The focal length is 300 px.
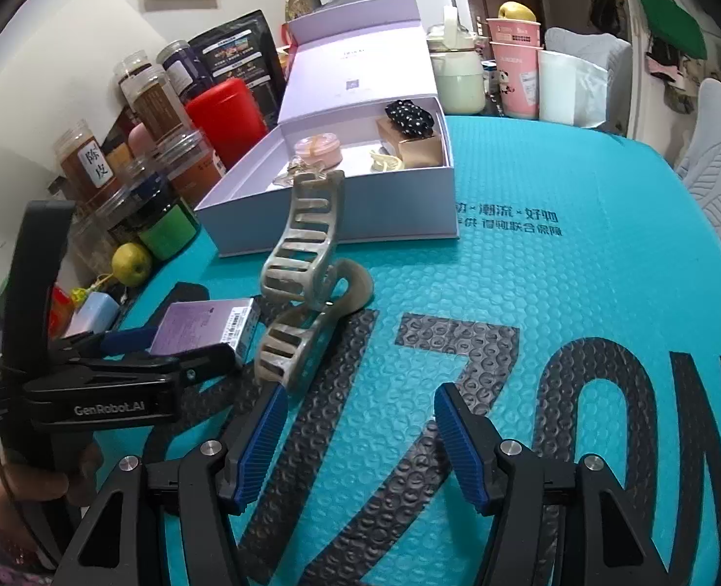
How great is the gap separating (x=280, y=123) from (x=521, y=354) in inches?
16.13

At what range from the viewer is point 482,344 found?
0.155 meters

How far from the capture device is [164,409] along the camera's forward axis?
96 millimetres

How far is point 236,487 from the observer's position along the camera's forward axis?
0.062 metres

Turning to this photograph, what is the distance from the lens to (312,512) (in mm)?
115

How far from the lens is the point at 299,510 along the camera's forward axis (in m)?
0.116

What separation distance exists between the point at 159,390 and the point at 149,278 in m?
0.278

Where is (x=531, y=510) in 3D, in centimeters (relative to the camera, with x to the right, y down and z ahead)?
(4.0, 5.0, 4.7)

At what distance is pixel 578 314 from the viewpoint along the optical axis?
5.83 inches

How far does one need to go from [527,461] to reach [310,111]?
1.413ft

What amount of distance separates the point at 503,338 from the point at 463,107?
0.410m

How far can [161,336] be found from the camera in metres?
0.199

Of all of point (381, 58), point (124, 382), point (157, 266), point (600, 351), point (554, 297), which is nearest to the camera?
point (124, 382)

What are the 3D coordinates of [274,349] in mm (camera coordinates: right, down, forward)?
(-47, 30, 157)

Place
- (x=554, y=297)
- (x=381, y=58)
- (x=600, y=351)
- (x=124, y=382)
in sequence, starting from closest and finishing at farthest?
(x=124, y=382) < (x=600, y=351) < (x=554, y=297) < (x=381, y=58)

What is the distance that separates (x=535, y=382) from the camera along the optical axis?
132 mm

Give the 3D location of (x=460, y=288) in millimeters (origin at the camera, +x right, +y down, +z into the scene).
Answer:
(63, -3, 183)

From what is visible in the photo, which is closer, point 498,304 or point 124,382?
point 124,382

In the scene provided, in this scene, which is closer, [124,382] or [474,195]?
[124,382]

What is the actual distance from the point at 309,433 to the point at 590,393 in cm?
15.2

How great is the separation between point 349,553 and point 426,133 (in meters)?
0.311

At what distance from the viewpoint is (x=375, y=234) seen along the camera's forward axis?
0.226 m
